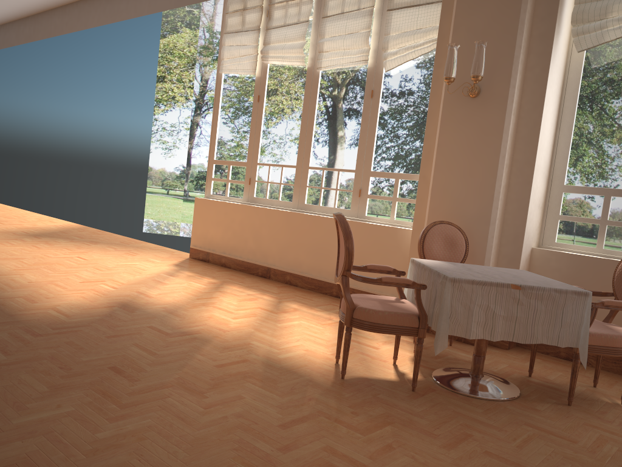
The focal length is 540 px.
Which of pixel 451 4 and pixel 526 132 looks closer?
pixel 526 132

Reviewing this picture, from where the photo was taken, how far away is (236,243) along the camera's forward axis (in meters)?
6.51

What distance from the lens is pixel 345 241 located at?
2.94 meters

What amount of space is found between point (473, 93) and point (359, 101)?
1.59 meters

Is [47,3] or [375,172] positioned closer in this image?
[375,172]

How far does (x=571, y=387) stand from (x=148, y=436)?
2.30 meters

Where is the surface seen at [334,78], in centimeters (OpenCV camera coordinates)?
(26, -172, 575)

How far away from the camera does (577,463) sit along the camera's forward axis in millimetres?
2326

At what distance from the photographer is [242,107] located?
22.0ft

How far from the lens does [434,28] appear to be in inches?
194

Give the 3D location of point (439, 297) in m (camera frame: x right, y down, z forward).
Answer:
(0.68, 0.31, 2.86)

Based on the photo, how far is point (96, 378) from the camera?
264 centimetres

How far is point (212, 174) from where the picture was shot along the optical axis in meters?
7.06

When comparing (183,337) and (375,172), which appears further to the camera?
(375,172)

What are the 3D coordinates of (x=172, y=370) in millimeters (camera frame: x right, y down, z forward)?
(-742, 694, 2881)

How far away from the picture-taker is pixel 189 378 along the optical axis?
2786mm

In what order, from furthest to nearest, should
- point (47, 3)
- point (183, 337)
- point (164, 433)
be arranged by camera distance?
1. point (47, 3)
2. point (183, 337)
3. point (164, 433)

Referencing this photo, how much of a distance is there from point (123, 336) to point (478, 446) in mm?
2177

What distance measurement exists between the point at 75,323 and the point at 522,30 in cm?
377

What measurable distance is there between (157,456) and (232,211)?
4.74 metres

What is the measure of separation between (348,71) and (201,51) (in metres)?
8.02

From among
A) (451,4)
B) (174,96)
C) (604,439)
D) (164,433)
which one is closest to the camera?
(164,433)

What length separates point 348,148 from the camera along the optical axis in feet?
18.4
